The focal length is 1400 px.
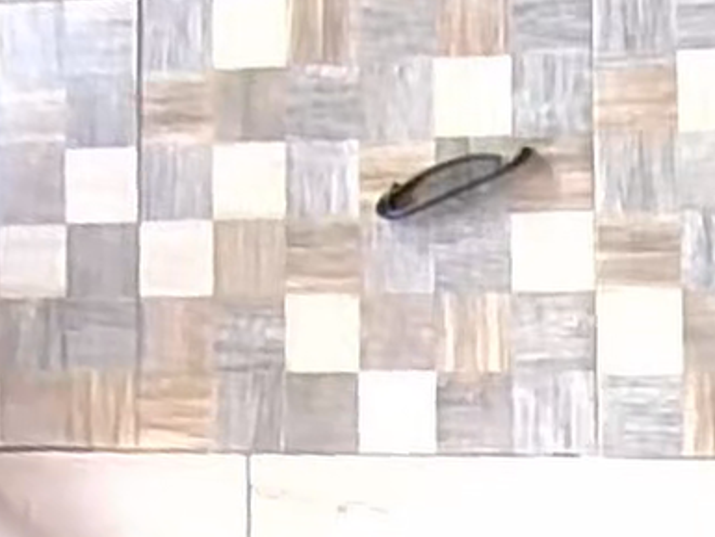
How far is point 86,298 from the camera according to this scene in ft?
4.08

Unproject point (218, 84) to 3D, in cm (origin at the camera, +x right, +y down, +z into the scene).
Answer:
(-11.9, -15.8, 122.0)

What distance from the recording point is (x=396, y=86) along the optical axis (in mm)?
1176

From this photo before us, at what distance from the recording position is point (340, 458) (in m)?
1.18

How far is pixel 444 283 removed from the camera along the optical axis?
1158 millimetres

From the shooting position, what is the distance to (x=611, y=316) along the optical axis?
3.680ft

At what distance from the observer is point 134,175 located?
4.057ft

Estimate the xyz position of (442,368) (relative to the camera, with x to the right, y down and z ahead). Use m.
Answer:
(0.071, 0.083, 1.154)

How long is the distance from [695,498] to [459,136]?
35.3cm

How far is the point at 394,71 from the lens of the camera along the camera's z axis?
3.852ft

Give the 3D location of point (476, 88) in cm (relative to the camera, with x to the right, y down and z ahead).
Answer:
(9.9, -14.9, 115.6)

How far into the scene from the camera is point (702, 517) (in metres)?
1.10

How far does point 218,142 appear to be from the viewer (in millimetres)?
1218

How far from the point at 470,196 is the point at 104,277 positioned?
0.33 meters

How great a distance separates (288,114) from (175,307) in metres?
0.19

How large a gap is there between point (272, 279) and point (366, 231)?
94mm

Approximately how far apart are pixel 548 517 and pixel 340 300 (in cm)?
24.9

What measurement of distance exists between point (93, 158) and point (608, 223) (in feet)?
1.49
